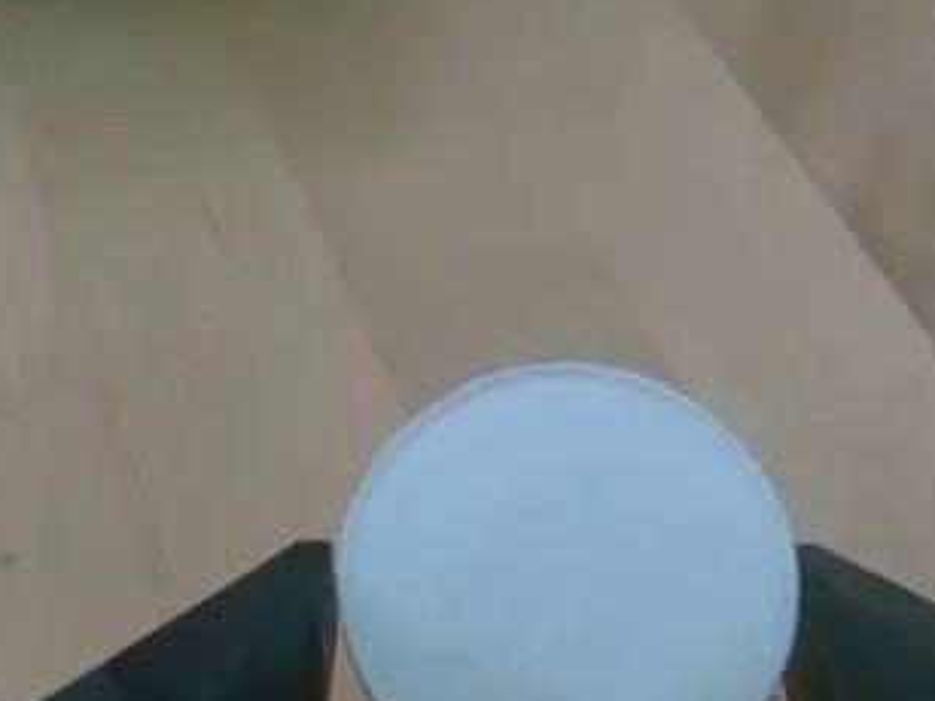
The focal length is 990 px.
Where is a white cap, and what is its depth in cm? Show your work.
Position in the image: (568, 577)
Endpoints: (339, 585), (796, 585)
Size in the image = 796 − 339 = 457 px
Physical size ≈ 4.5 cm
Depth = focal length × physical size / size in the image = 990 × 4.5 / 457 = 9.7 cm
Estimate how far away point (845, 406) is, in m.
0.181
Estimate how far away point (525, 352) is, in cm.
18.9
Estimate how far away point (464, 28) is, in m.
0.223
